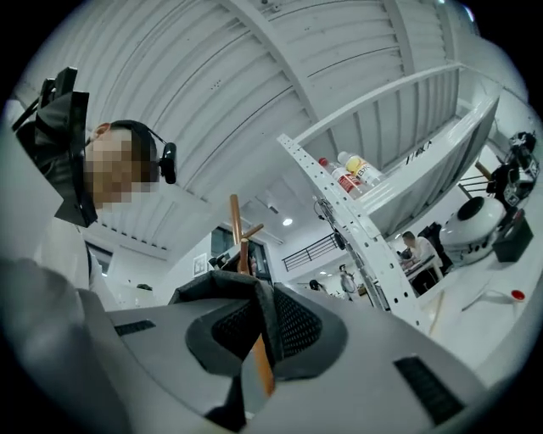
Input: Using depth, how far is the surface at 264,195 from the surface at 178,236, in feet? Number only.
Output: 9.8
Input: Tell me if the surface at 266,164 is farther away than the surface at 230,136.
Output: Yes.
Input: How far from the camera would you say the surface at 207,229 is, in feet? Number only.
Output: 7.6
